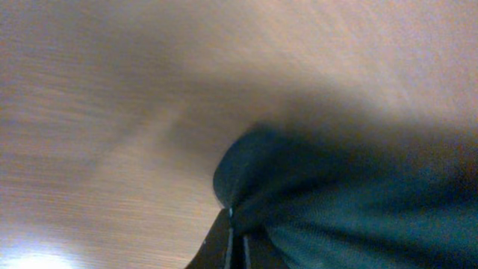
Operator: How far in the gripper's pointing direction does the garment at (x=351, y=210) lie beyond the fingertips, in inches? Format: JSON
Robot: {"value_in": 2.1}
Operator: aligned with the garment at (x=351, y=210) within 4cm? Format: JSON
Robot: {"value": false}
